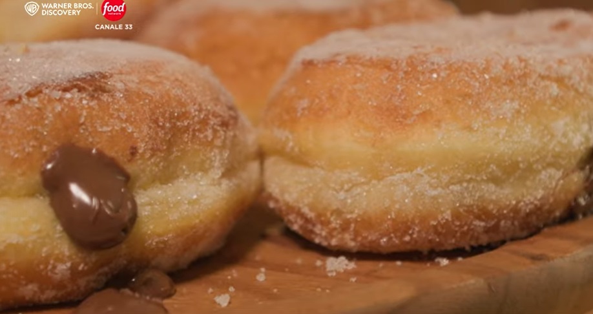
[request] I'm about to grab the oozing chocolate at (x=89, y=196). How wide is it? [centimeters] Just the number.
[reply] 2
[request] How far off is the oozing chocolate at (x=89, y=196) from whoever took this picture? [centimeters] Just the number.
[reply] 24
